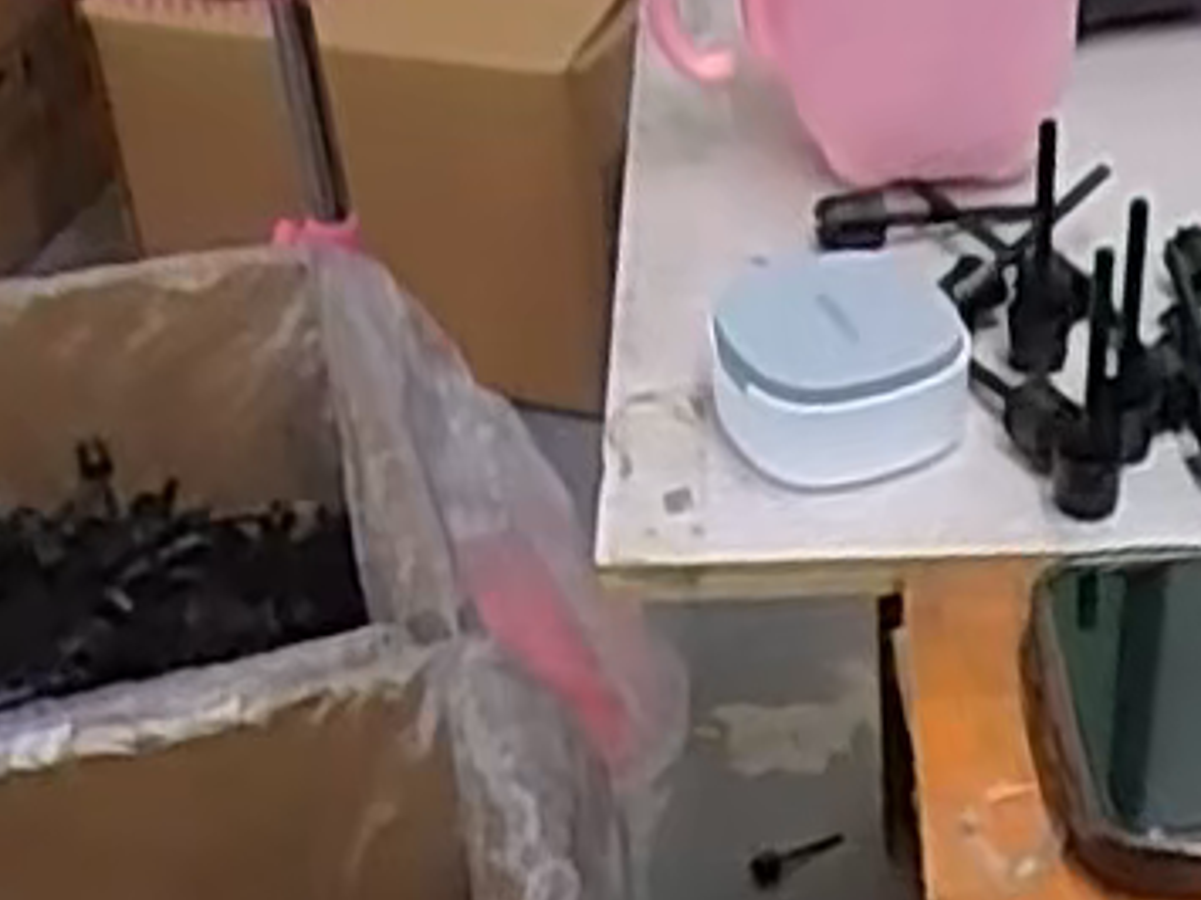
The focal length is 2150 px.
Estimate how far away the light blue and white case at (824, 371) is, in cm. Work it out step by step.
Endpoints: (710, 374), (968, 372)
True size ~ 5.8 cm
Apparent size = sqrt((968 - 710)**2 + (374 - 372)**2) = 258 px
Depth = focal length * true size / apparent size = 2150 * 5.8 / 258 = 48.3 cm
